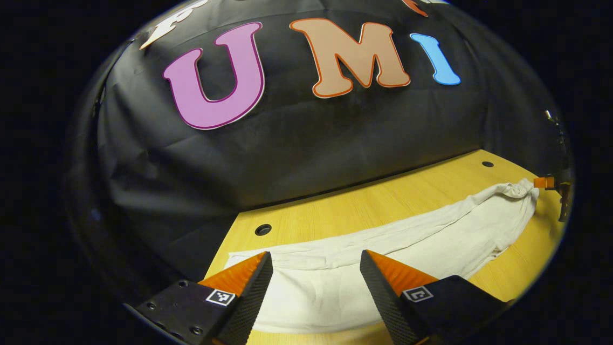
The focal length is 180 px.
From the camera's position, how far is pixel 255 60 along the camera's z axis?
32.9cm

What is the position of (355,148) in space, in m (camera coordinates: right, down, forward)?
(0.141, -0.081, 0.480)

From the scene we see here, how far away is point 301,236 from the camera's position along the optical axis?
40.5cm

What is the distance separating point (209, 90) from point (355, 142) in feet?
1.415

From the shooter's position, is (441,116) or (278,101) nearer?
(278,101)

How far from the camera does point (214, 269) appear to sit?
33.7 centimetres

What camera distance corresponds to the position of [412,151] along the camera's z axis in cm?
50.8

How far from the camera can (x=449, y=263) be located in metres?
0.179

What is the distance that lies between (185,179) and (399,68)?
76.7 cm

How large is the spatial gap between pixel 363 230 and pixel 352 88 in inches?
16.07

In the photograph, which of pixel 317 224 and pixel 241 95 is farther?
pixel 317 224

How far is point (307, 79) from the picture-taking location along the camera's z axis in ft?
1.226

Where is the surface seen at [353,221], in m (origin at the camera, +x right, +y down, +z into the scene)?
(0.117, 0.139, 0.404)

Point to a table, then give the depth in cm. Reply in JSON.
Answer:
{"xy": [379, 198], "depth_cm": 46.1}

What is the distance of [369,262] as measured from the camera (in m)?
0.113

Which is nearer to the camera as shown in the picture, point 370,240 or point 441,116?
point 370,240

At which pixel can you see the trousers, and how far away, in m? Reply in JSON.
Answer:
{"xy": [434, 247], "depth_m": 0.228}

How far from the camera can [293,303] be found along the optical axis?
0.212 metres

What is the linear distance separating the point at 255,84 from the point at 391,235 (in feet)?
1.636
